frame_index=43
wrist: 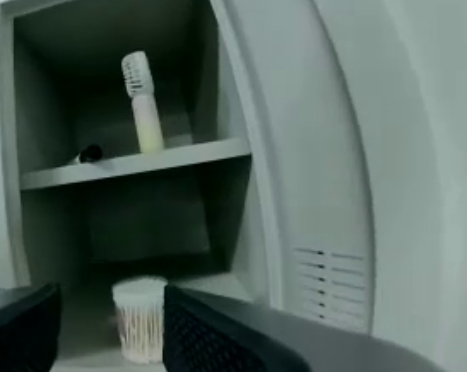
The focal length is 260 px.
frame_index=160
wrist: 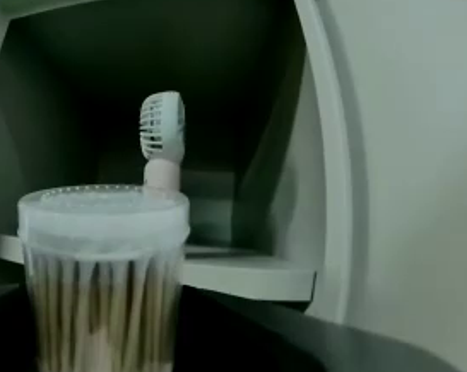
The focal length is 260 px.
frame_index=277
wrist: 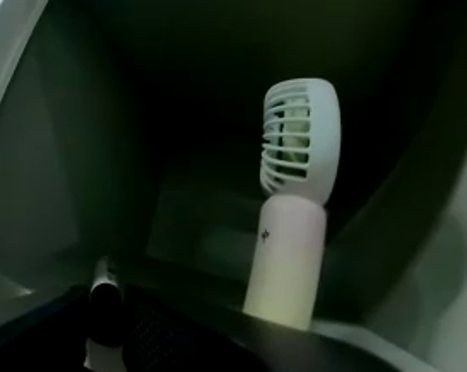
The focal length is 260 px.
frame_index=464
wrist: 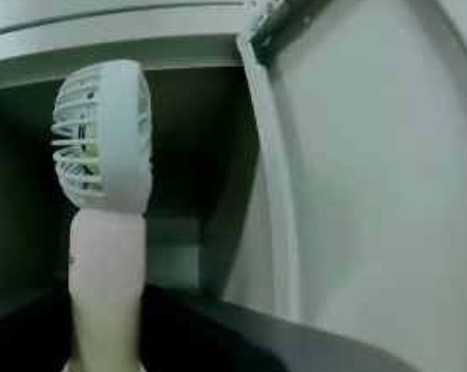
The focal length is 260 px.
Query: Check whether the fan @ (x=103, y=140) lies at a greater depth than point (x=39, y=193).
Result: No.
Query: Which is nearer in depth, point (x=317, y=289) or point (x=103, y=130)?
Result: Point (x=103, y=130).
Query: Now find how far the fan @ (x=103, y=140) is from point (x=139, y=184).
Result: Approximately 2.0 centimeters.
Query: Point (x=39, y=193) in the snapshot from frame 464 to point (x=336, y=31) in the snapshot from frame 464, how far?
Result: Approximately 43.1 centimeters.
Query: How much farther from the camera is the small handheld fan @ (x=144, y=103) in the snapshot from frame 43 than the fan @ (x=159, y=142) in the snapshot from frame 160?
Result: 9.9 centimeters.
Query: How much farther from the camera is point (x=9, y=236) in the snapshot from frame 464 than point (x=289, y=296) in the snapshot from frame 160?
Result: 6.9 centimeters.
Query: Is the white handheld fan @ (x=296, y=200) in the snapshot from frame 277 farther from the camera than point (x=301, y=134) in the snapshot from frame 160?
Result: No.
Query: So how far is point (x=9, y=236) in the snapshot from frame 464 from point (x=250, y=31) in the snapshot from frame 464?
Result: Approximately 35.8 centimeters.
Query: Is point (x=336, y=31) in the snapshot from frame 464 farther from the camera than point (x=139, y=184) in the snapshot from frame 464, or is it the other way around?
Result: Point (x=336, y=31) in the snapshot from frame 464.
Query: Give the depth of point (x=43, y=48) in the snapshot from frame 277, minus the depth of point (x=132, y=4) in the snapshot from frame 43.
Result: -16.7 centimeters.
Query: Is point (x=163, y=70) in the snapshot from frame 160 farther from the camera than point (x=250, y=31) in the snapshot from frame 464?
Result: Yes.
